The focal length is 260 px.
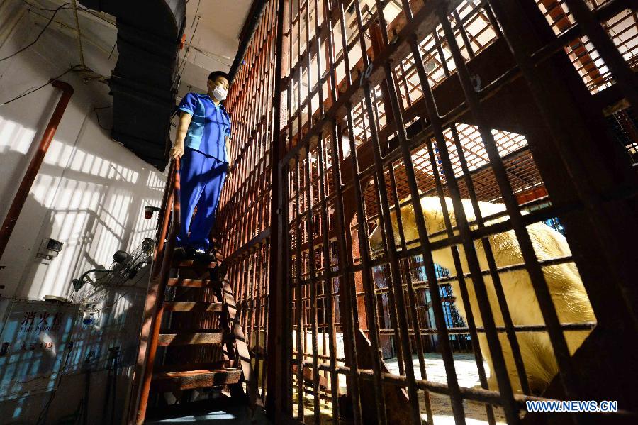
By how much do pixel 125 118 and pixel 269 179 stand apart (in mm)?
4924

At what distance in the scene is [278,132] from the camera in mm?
2586

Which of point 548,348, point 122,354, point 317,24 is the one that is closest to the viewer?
point 548,348

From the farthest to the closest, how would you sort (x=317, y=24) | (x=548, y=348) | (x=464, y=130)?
1. (x=464, y=130)
2. (x=317, y=24)
3. (x=548, y=348)

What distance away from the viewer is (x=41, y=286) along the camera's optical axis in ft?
16.5

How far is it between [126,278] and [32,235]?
175cm

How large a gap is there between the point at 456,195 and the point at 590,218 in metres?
0.35

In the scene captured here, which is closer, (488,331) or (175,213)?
(488,331)

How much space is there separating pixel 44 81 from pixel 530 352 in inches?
346

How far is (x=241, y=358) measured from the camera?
7.59 feet

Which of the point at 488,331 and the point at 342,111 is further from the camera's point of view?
the point at 342,111

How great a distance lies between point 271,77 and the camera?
3893 millimetres

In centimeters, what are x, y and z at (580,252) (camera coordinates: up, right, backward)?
(-11, 72, -72)

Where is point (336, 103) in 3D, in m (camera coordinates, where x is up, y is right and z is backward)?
(0.71, 0.11, -1.74)

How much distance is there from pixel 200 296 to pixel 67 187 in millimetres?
4845

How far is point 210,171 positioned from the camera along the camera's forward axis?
11.4ft

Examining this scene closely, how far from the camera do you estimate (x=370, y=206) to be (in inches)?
138

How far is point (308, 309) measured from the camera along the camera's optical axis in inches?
199

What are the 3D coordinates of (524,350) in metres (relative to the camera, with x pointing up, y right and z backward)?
(-1.04, 1.55, -1.99)

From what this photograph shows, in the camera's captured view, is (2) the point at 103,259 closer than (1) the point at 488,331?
No

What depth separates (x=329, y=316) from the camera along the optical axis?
1.57 metres

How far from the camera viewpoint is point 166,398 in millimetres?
4441

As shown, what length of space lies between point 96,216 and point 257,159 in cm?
491
